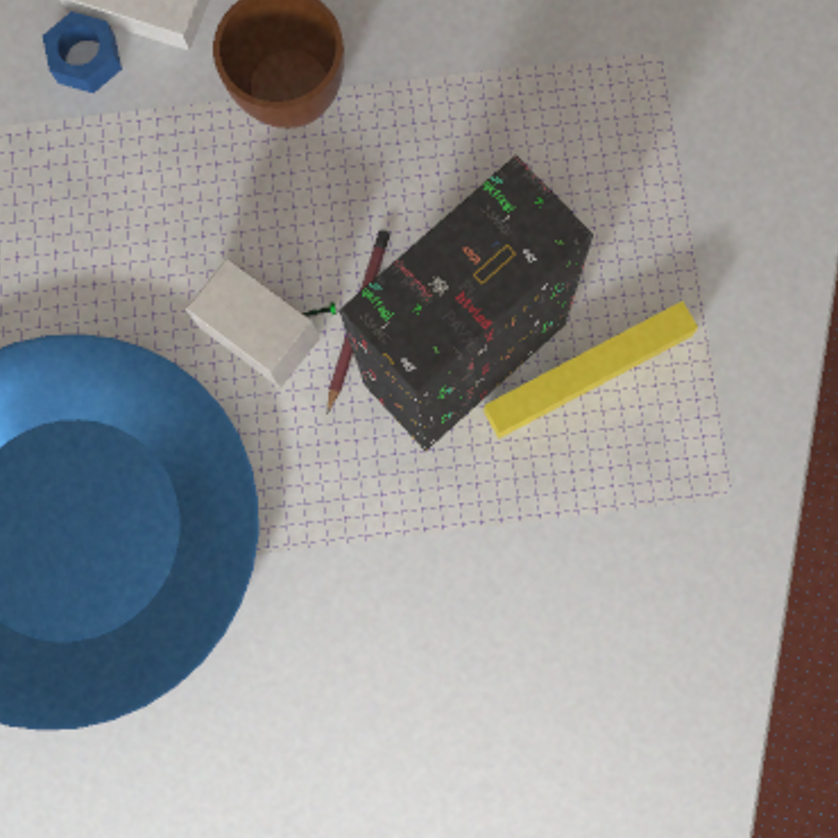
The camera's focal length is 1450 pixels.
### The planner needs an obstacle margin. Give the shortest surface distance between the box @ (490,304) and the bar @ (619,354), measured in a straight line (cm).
0.5

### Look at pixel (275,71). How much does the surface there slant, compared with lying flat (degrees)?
1

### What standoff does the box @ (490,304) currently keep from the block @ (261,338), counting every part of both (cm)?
3.7

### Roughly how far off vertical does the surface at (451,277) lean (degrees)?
90

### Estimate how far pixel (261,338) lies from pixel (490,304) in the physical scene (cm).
18.0

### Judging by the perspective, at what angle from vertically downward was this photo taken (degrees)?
10

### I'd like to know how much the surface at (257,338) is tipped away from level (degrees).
0

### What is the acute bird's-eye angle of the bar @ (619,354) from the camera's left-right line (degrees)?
28

